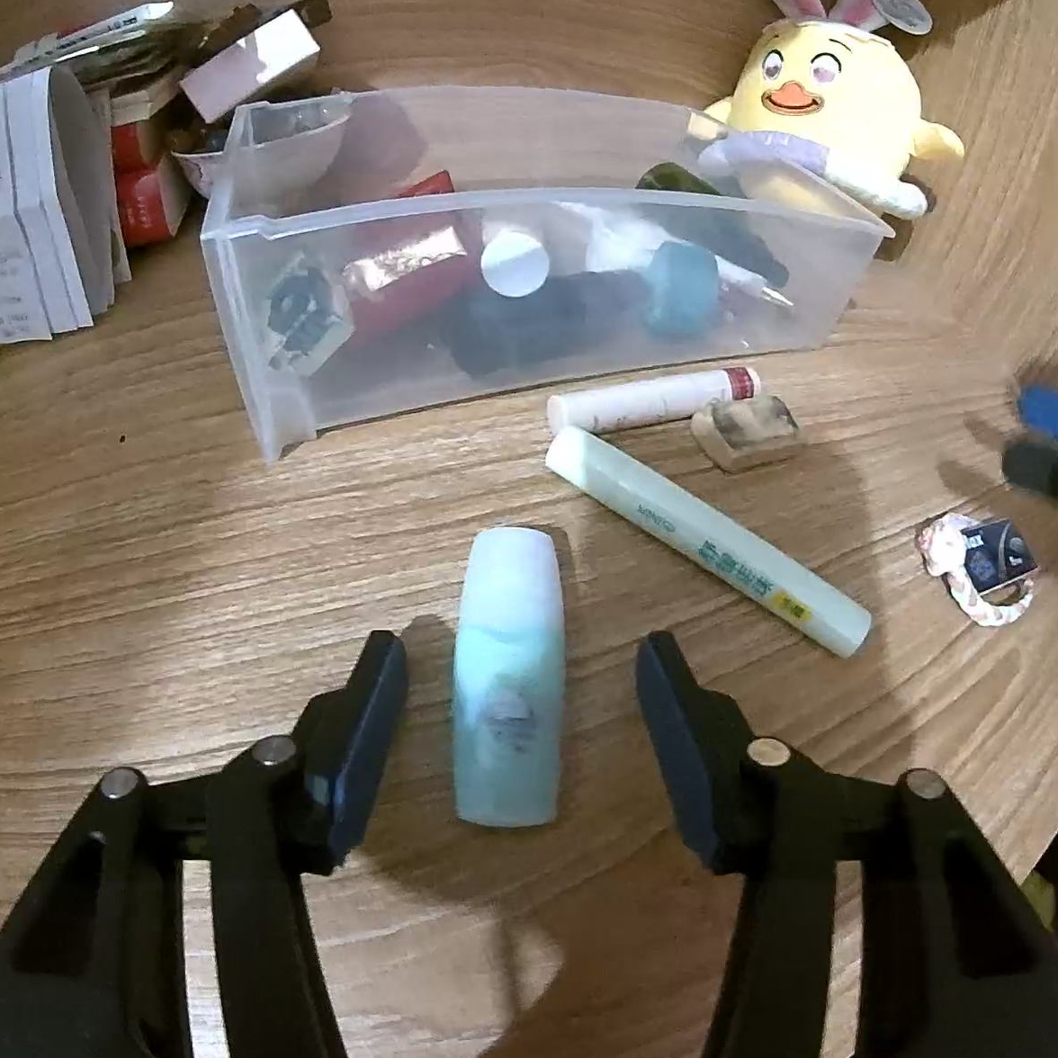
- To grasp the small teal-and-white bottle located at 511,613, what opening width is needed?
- 24 millimetres
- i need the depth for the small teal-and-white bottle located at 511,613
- 120 millimetres
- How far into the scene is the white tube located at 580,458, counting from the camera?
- 159 millimetres
